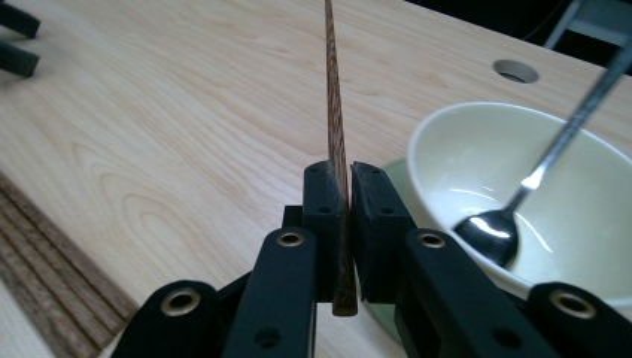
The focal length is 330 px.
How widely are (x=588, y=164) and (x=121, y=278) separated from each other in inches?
10.66

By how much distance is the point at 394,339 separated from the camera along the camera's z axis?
168 mm

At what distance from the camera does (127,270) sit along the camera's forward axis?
0.186 m

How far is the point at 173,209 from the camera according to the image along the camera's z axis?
0.215m

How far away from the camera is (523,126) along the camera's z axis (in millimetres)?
194

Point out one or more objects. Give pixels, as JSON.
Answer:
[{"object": "chopstick", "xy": [334, 111]}]

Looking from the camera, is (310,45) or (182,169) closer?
(182,169)

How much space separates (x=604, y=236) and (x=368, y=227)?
0.553 feet

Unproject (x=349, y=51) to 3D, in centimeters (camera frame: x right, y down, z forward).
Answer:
(3.9, -14.6, 37.0)

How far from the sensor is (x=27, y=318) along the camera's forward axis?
16.6 cm

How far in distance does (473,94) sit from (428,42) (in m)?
0.110

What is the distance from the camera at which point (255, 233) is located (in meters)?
0.206

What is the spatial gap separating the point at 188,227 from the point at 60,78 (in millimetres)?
232

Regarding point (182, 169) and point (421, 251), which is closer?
point (421, 251)

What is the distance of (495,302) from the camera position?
5.5 cm

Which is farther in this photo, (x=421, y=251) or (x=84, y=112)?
(x=84, y=112)

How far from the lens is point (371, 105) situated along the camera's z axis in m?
0.304

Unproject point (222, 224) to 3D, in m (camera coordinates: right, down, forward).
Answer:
(-0.060, 0.030, 0.210)
